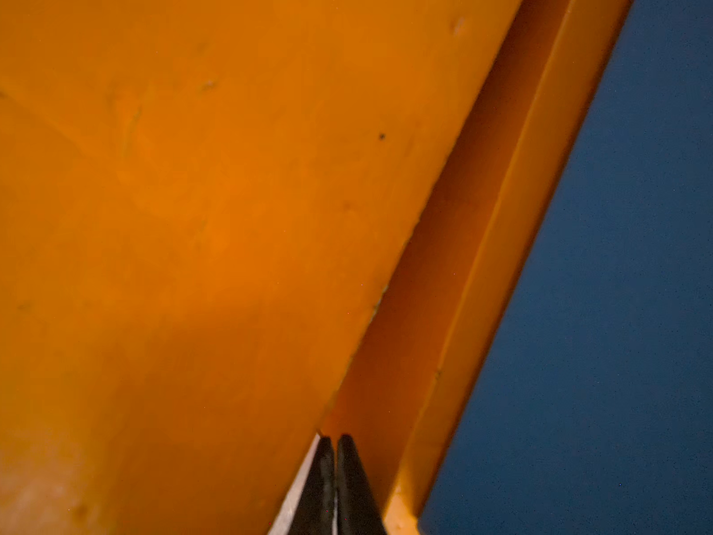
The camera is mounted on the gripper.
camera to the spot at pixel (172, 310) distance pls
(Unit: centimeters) 6 centimeters
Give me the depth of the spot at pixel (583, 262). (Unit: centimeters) 9 centimeters
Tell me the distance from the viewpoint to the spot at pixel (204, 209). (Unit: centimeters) 6 centimeters
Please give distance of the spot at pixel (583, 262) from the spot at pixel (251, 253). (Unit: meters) 0.09 meters
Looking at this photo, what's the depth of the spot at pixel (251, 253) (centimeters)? 7 centimeters
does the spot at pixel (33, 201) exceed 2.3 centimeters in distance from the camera Yes
